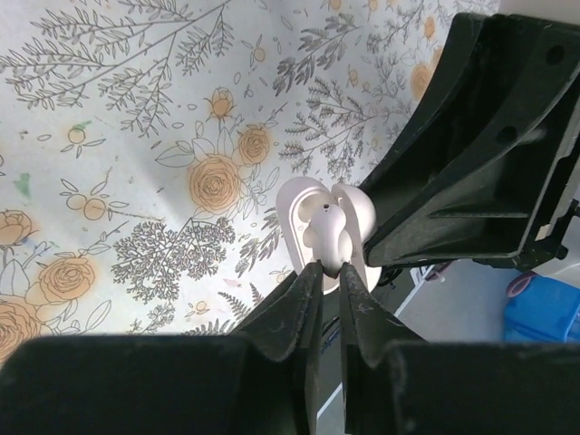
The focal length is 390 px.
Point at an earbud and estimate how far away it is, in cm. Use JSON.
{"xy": [329, 239], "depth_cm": 15.9}
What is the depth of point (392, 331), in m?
0.083
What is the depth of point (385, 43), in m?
0.370
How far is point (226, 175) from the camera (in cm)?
28.0
